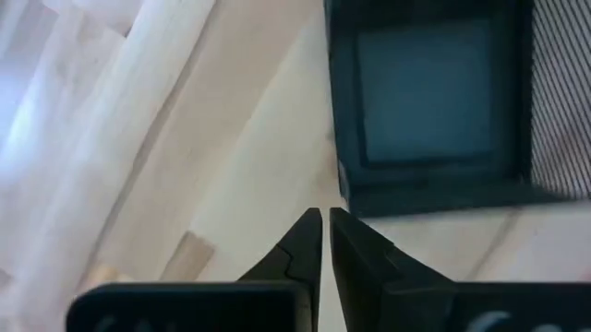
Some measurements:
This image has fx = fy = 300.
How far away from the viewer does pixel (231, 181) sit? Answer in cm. 18.4 centimetres.
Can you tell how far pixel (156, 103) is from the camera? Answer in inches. 7.1 inches.
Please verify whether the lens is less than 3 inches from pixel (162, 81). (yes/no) No.
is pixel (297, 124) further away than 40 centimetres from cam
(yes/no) No.
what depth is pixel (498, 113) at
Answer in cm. 16.5 centimetres.
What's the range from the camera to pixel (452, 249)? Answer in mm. 179 millimetres.
